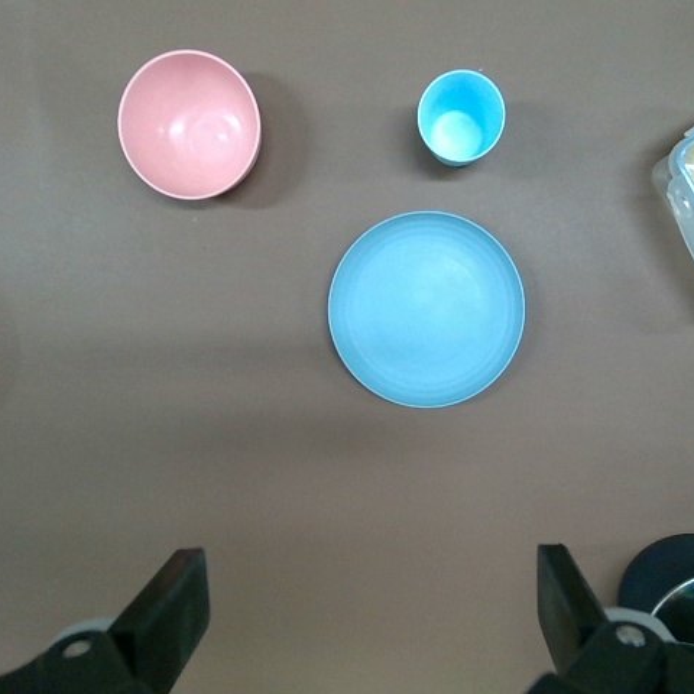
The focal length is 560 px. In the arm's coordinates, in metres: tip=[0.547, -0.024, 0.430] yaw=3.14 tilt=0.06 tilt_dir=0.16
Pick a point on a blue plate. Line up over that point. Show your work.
Blue plate: at (427, 308)
Going straight down, the gripper lands at: (421, 354)
Offset right in the picture ≈ 0.007 m
Offset up in the picture ≈ 0.048 m
Picture right, in the arm's axes = (cos(yaw), sin(yaw)) = (cos(3.14), sin(3.14)) = (-1.000, 0.002)
Picture up, in the arm's axes = (-sin(yaw), cos(yaw)) = (-0.002, -1.000)
Move = offset right × picture right + offset up × picture up = 0.007 × (-1.000, 0.002) + 0.048 × (-0.002, -1.000) = (-0.007, -0.048) m
Goal = tip + move = (0.547, -0.024) + (-0.007, -0.048) = (0.540, -0.072) m
Length of the move = √((-0.007)² + (-0.048)²) = 0.049 m
Lined up to begin with (within 0.02 m)? 0.049 ≥ 0.02, so no
